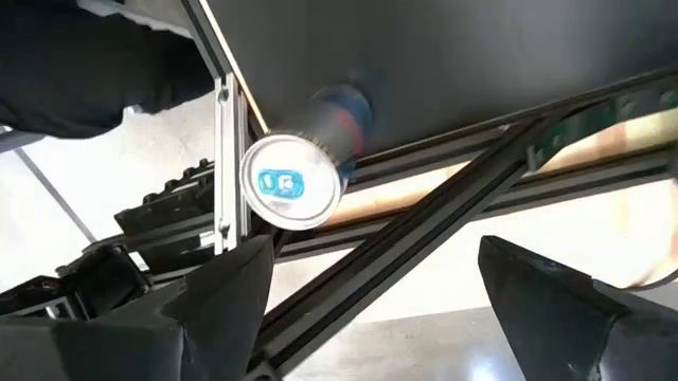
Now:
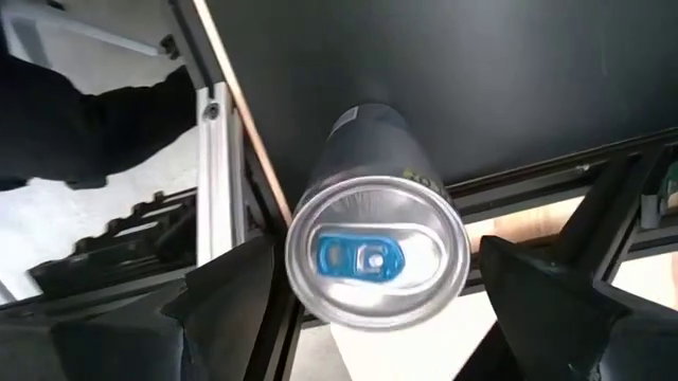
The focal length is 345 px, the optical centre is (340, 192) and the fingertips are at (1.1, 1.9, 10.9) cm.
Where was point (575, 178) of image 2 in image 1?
[499, 136]
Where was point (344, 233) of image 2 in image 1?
[272, 167]
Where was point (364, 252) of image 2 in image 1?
[283, 179]
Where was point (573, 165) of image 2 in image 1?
[497, 126]
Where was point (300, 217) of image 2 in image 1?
[247, 158]
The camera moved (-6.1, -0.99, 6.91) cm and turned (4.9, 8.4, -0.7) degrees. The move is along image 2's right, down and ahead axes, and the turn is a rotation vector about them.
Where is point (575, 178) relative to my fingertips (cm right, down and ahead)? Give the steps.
In image 1: (499, 136)
Lens distortion: small
Without the rotation = (499, 136) rotated by (-4.9, -8.4, 0.7) degrees = (440, 170)
Disparity in x = 440 - 575 = -135 px
Pixels from centre = 440 - 340 = 100 px
Depth = (focal length × move right - pixels from centre × move ahead) / disparity = (345 × (-6.1) - 100 × 6.91) / (-135) = (-2104.5 - 691) / (-135) = -2795.5 / (-135) = 20.7 cm
Right of the camera ≈ 14.3 cm
Down from the camera ≈ -0.8 cm
Offset = (right, down, depth) - fingertips = (14.3, -0.8, 20.7) - (1.1, 1.9, 10.9) = (13.2, -2.7, 9.8) cm
Between the fingers? no
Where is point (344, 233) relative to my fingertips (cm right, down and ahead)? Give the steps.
In image 1: (272, 167)
Lens distortion: small
Without the rotation = (272, 167) rotated by (-4.9, -8.4, 0.7) degrees = (218, 195)
Disparity in x = 218 - 344 = -126 px
Pixels from centre = 218 - 340 = -122 px
Depth = (focal length × move right - pixels from centre × move ahead) / disparity = (345 × (-6.1) - (-122) × 6.91) / (-126) = (-2104.5 - (-843.02)) / (-126) = -1261.48 / (-126) = 10.0 cm
Right of the camera = (x - centre x) × depth / focal length = (344 - 340) × 10.0 / 345 = 0.1 cm
Down from the camera = (y - centre y) × depth / focal length = (233 - 192) × 10.0 / 345 = 1.2 cm
Offset = (right, down, depth) - fingertips = (0.1, 1.2, 10.0) - (1.1, 1.9, 10.9) = (-1.0, -0.7, -0.9) cm
Between the fingers? yes
